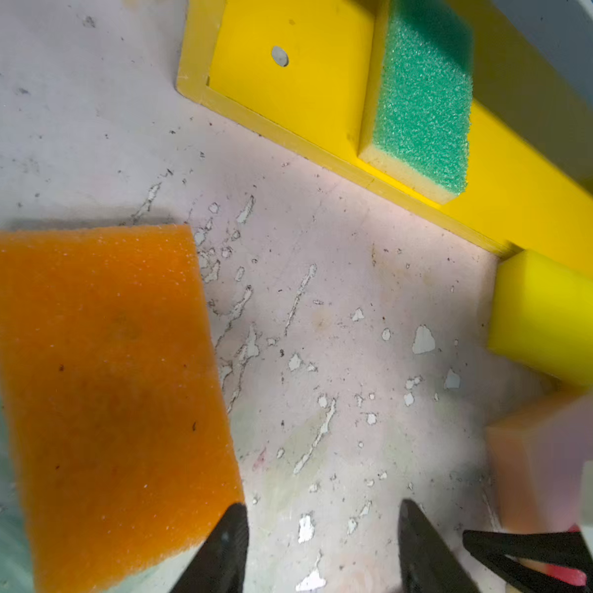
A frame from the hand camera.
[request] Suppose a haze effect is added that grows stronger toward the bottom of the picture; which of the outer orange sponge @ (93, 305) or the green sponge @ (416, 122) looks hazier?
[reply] the outer orange sponge
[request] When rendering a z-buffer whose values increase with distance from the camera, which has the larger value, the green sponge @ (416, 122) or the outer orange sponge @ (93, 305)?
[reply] the green sponge
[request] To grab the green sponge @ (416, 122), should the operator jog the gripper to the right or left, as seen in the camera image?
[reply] right
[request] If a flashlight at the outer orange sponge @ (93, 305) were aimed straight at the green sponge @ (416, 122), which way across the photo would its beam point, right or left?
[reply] right
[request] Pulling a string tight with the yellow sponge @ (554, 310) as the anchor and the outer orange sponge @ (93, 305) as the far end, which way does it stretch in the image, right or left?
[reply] left
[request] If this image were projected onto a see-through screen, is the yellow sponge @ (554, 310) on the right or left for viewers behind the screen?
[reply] left
